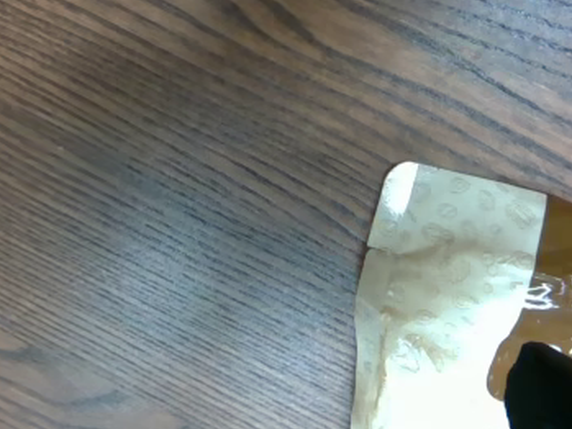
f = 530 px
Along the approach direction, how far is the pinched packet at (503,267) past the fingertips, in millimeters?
61 millimeters.
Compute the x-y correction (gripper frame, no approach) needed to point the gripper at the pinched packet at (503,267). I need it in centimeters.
Right: 8.5 centimeters / down: 2.0 centimeters.
